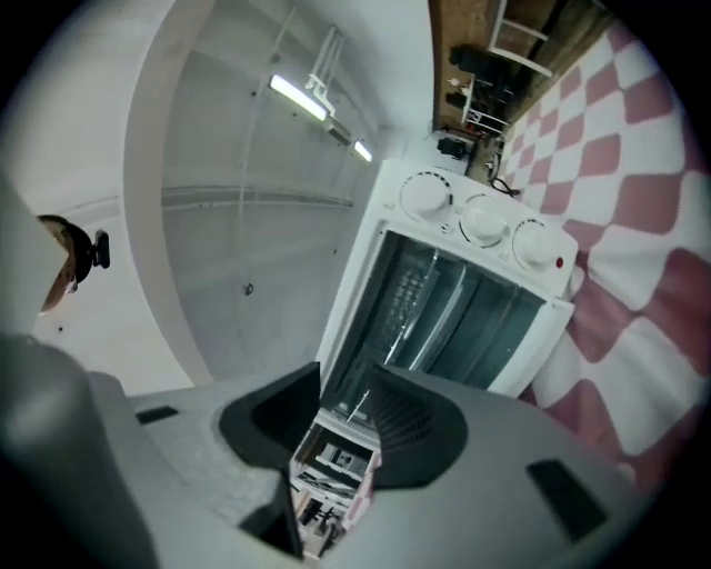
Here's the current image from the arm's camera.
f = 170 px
I need to know which is nearer the camera, the spot at (452, 166) or the spot at (292, 147). Going with the spot at (292, 147).
I need to know which is nearer the camera, the spot at (250, 312) or the spot at (428, 157). Going with the spot at (250, 312).
I need to know which is nearer the camera, the spot at (438, 155) or the spot at (226, 345). Going with the spot at (226, 345).
camera to the spot at (352, 173) distance pls Close to 493 centimetres.
Distance between the spot at (428, 157) and the spot at (250, 312) please Estimated: 662 centimetres.
